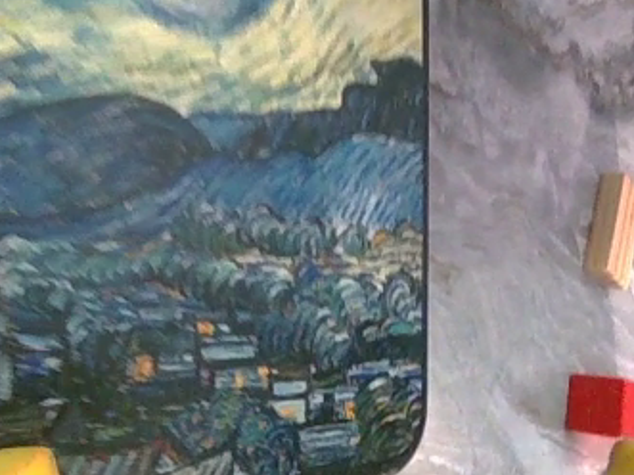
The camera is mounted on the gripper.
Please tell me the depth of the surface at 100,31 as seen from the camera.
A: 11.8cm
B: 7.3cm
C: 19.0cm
A
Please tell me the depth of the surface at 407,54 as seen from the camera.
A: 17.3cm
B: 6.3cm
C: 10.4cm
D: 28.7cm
A
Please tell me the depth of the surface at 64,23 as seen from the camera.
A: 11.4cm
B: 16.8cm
A
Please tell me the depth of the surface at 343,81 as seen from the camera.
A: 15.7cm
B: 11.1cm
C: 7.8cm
A
